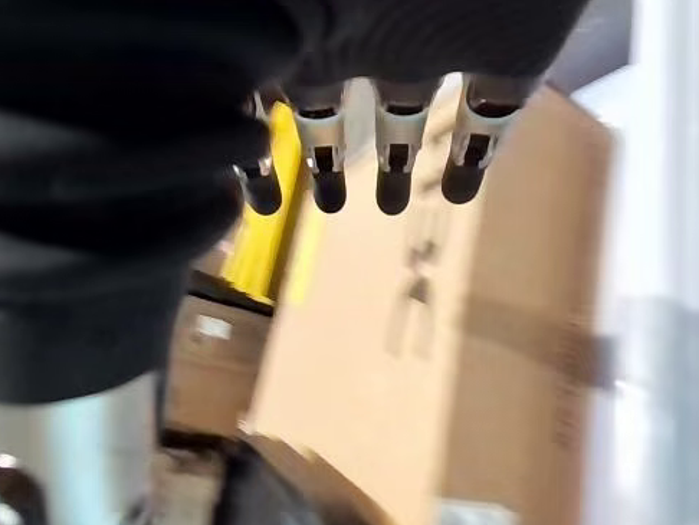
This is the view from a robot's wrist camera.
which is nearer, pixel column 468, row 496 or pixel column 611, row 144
pixel column 468, row 496
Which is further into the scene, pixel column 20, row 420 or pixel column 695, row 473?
pixel column 695, row 473
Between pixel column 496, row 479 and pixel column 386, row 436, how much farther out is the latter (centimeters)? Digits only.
3.8
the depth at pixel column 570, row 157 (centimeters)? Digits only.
25.4
